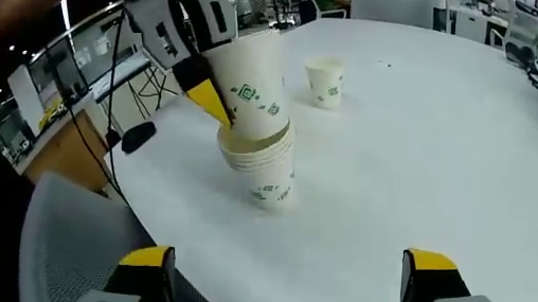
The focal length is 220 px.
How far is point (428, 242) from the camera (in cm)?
18.8
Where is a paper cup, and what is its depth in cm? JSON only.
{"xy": [324, 70], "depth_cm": 34.3}
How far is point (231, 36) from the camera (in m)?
0.155
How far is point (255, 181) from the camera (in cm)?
21.5
